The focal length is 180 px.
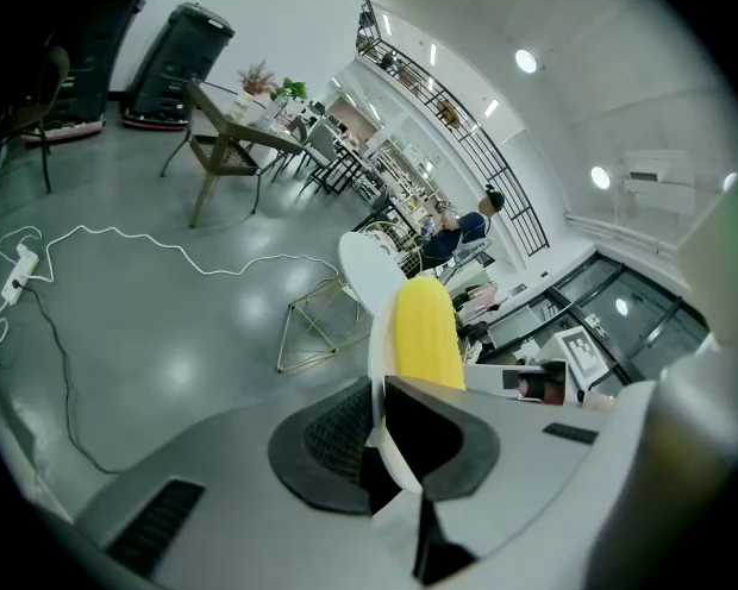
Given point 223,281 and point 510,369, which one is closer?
point 510,369

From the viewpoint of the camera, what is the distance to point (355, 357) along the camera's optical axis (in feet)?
4.188

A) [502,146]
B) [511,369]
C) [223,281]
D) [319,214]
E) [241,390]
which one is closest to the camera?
[511,369]

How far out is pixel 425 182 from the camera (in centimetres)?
429.8

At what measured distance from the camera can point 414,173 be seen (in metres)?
4.237

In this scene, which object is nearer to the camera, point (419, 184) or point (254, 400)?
point (254, 400)

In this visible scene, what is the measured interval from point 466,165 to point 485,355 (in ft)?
15.799

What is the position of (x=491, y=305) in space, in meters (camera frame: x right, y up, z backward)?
(3.122, -0.276, -4.077)

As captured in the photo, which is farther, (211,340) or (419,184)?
(419,184)

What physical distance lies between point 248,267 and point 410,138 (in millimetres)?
5170

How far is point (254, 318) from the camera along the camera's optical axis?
0.875 m

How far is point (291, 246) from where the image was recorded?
4.571 feet

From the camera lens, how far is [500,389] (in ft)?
0.444

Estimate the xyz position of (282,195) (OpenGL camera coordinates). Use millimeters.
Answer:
(-926, 1053, -1673)

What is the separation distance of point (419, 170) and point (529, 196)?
317.7 cm

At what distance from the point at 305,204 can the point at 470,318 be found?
177.83 inches

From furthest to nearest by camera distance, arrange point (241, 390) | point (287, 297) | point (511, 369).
point (287, 297), point (241, 390), point (511, 369)

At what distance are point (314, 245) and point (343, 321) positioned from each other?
2.621ft

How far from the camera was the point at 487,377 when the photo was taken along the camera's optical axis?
0.147m

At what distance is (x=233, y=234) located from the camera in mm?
1002

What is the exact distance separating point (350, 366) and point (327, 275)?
803 millimetres

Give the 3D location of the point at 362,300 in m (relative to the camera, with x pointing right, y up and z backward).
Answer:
(-0.018, -0.015, -0.486)

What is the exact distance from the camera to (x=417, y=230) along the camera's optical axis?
2.360 meters
